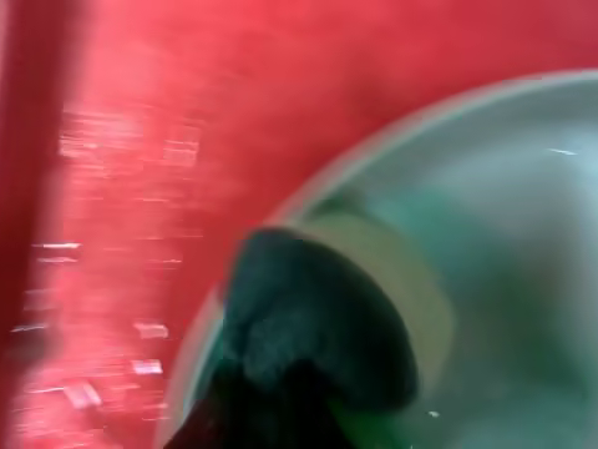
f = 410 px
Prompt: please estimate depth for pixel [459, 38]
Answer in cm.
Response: 10.1cm.

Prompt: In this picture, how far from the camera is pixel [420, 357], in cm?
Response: 10.7cm.

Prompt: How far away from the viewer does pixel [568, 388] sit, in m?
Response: 0.116m.

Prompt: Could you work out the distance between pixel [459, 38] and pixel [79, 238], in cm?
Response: 10.5cm.

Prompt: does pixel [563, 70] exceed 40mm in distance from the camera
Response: Yes.

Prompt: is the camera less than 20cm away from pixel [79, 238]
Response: Yes.

